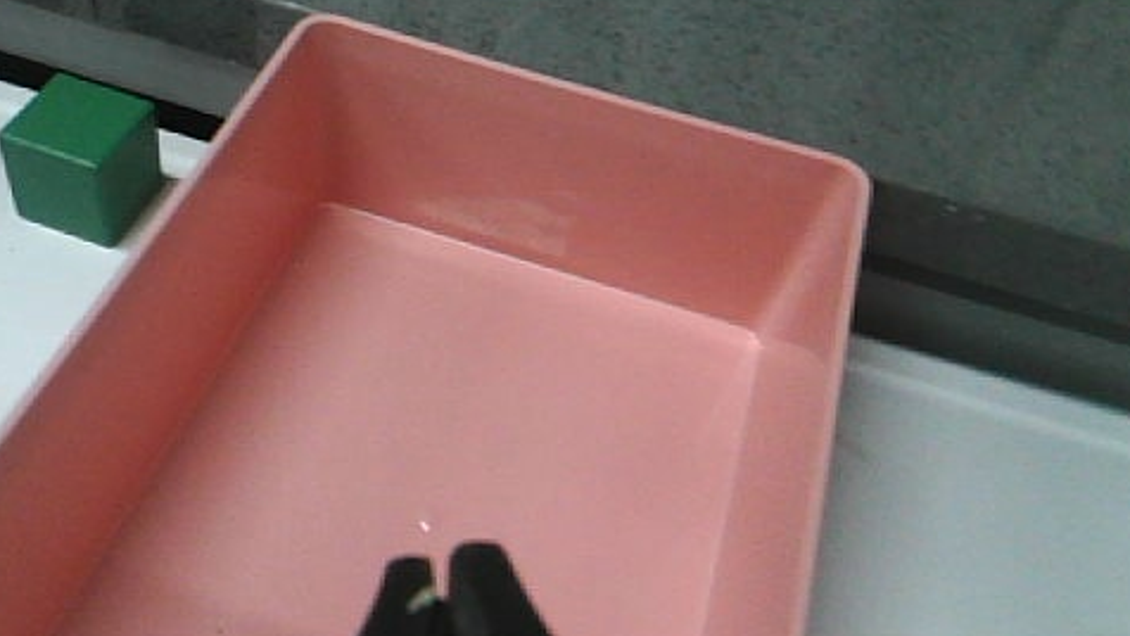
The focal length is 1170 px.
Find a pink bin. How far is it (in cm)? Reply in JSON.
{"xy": [456, 300], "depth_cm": 52.5}
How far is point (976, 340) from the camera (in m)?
0.526
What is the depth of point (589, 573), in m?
0.445
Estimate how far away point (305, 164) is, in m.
0.518
